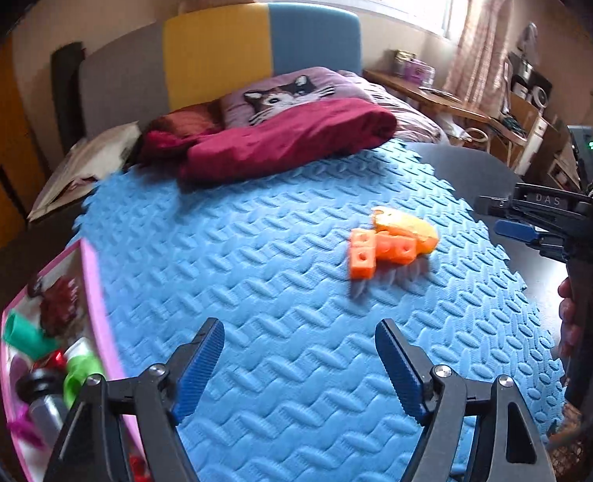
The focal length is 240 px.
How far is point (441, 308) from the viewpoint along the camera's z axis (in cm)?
18.3

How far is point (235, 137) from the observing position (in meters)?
0.298

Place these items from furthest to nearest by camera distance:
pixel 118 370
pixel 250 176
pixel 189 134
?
1. pixel 189 134
2. pixel 250 176
3. pixel 118 370

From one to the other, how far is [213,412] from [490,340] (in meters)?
0.246

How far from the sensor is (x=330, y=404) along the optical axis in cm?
13.4

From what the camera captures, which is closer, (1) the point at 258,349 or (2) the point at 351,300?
(1) the point at 258,349

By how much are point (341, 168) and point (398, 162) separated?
4.22 inches

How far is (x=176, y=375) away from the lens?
0.221 feet

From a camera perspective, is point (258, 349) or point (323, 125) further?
point (323, 125)

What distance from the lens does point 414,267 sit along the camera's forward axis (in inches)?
8.35

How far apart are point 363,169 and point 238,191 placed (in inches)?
6.86

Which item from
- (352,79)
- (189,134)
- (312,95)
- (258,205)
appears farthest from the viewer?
(352,79)

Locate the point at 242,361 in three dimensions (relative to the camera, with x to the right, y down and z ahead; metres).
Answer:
(-0.039, 0.085, 0.153)

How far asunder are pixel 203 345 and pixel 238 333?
8.2 cm

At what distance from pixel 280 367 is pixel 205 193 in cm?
21.1

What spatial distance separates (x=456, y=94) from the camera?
1.100 metres

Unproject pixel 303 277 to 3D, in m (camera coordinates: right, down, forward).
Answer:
(0.006, 0.031, 0.201)

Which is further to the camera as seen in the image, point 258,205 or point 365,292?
point 258,205

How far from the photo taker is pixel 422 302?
18.7 cm

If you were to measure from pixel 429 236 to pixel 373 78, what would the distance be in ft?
3.756

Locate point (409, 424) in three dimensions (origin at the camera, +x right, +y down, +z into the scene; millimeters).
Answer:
(81, 129, 120)

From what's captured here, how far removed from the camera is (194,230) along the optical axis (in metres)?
0.232

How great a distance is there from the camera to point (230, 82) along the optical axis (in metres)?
0.691
